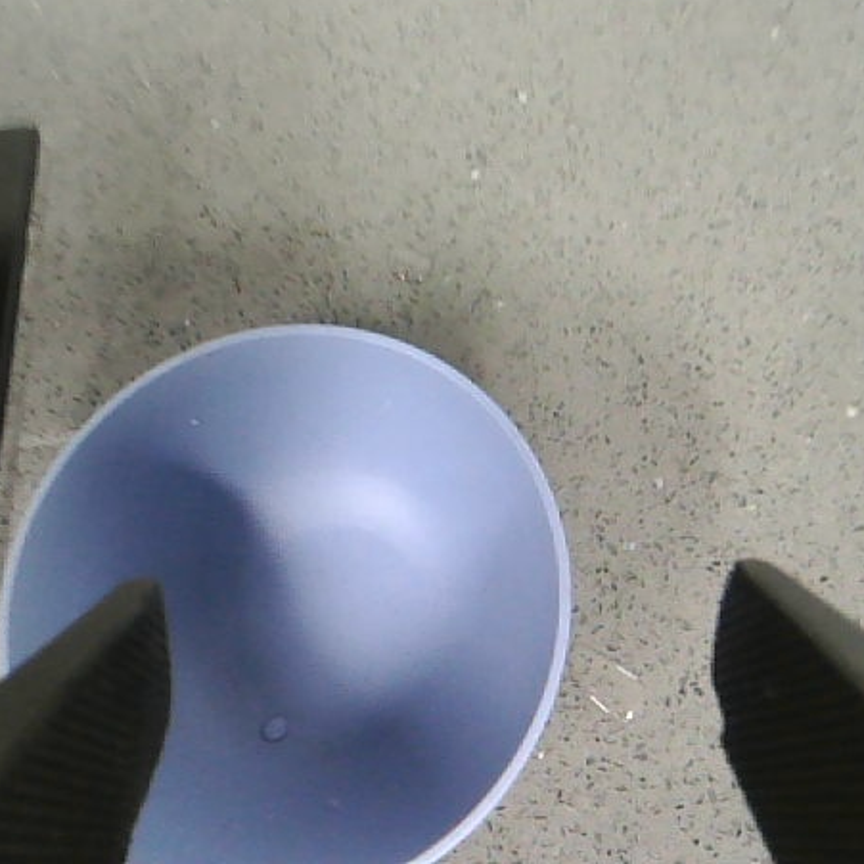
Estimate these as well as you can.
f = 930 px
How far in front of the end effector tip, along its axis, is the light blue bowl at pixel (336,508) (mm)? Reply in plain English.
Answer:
Around 179 mm to go.
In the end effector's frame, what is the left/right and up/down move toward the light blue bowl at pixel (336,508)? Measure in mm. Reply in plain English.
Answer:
The gripper should go 35 mm left and 77 mm down.
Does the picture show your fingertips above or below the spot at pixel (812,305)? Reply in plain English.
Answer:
In the picture, the fingertips are below the spot at pixel (812,305).
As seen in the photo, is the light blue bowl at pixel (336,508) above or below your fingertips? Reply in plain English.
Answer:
In the photo, the light blue bowl at pixel (336,508) is above the fingertips.
